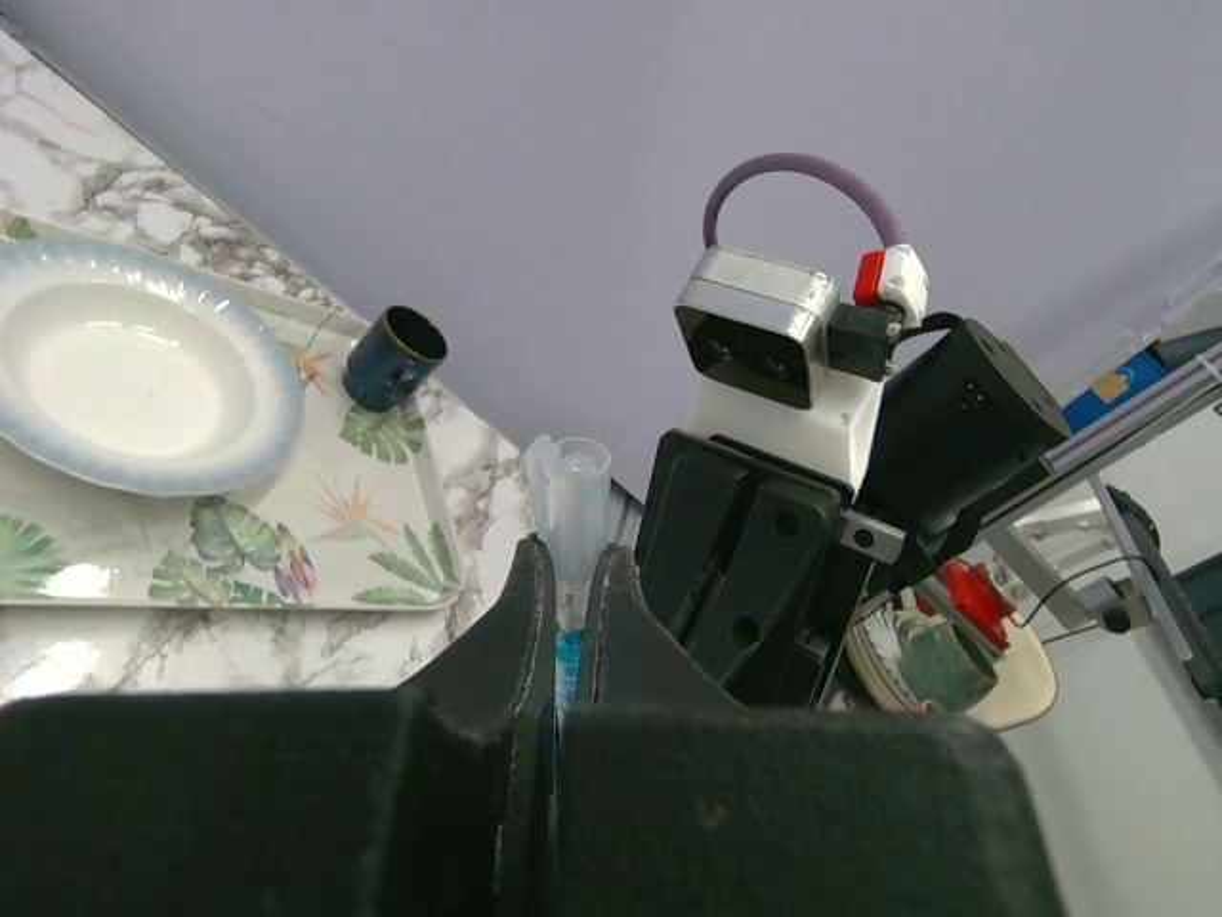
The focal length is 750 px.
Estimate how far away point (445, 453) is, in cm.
70.7
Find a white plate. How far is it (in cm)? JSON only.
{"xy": [146, 383], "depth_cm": 50.4}
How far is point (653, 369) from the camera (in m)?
0.785
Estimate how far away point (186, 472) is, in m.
0.458
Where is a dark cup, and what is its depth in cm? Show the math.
Pixel: (401, 348)
Endpoints: (355, 401), (427, 320)
Size in pixels = √((427 - 355)² + (401 - 320)²) = 108 px
Actual size ≈ 9.6 cm
Distance from the camera = focal length · actual size / size in pixels = 750 · 9.6 / 108 = 66.7 cm
